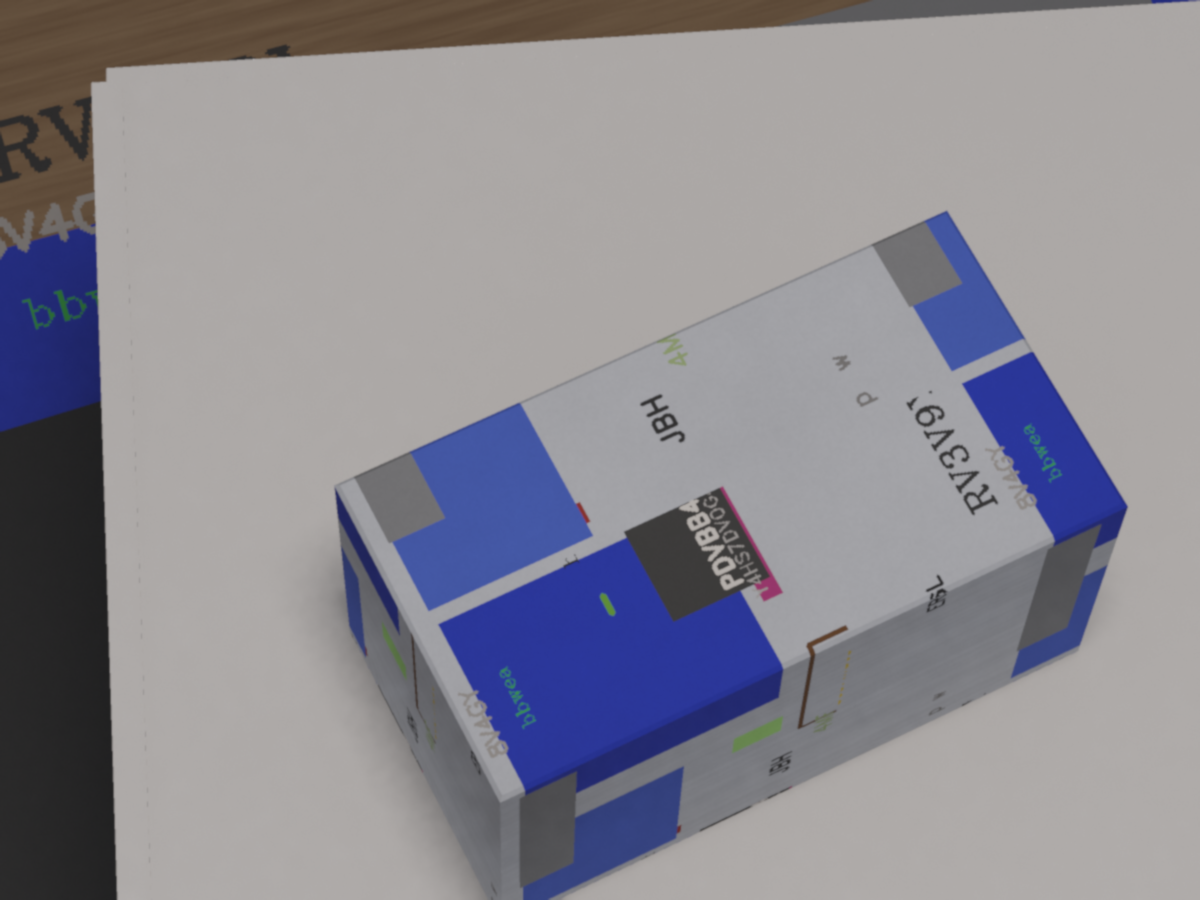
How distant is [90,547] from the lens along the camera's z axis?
951mm

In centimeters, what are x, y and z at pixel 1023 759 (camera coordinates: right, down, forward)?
(8.1, 5.9, 74.9)

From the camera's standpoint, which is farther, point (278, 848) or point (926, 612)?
point (278, 848)

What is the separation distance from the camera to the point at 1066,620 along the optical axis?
73.7 centimetres

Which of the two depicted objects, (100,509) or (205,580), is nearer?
(205,580)

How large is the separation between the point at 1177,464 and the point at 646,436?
0.13 meters

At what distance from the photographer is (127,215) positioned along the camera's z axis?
0.80 meters

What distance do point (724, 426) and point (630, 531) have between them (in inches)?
1.04

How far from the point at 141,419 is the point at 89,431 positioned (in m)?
0.19

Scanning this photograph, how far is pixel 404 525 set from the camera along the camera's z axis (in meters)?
0.69

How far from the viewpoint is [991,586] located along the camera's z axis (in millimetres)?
697

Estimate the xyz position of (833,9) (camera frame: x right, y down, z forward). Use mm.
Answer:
(60, -114, 1019)

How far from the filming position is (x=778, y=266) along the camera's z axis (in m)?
0.79

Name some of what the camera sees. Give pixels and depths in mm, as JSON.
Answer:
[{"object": "box", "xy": [725, 562], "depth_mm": 689}]

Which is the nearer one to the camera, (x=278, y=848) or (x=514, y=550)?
(x=514, y=550)

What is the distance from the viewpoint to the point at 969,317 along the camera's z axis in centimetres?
70.9

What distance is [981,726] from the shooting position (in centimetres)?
75.2

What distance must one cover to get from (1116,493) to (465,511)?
115mm
